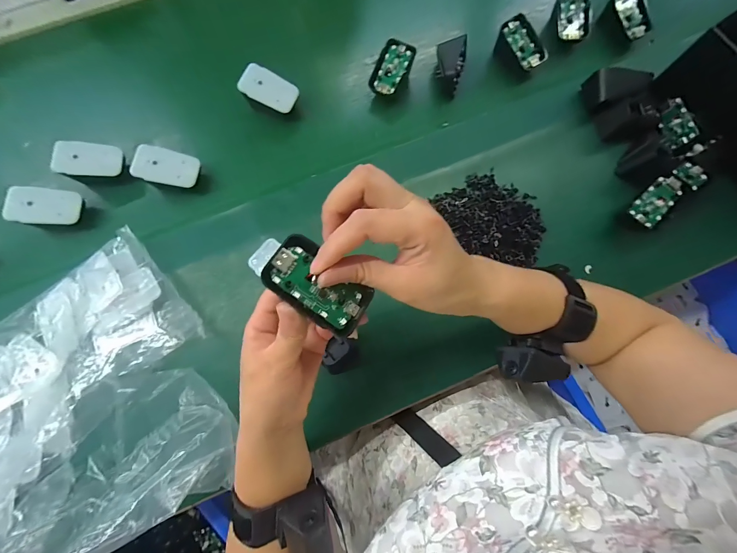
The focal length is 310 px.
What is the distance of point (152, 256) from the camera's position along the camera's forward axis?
0.36 meters

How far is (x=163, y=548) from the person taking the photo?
451 mm

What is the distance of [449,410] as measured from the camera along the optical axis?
1.171 feet

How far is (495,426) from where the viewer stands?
32.8cm

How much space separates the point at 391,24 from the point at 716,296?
97.3cm

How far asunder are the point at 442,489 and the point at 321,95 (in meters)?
0.80

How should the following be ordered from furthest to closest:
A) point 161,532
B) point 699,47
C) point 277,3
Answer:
1. point 277,3
2. point 161,532
3. point 699,47

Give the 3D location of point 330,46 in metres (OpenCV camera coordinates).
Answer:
(-0.089, -0.537, 0.726)

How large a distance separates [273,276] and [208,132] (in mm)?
683

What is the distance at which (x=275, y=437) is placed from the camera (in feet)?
0.76

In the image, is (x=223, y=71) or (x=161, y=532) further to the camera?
(x=223, y=71)

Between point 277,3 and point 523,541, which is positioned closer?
point 523,541

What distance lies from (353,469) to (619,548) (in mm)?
310

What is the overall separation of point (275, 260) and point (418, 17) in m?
1.00

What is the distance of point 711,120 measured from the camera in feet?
1.25

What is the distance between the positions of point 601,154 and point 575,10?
20.2 cm

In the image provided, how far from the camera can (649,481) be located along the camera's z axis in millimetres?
177

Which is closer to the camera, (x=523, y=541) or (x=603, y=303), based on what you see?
(x=523, y=541)

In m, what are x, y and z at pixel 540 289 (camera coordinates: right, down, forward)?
(0.133, 0.010, 0.242)

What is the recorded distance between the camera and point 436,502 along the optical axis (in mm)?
234

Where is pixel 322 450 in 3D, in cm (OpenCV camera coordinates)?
(-6.8, 26.1, 46.7)

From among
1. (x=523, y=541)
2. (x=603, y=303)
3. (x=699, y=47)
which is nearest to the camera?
(x=523, y=541)

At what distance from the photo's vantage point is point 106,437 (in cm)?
33.1
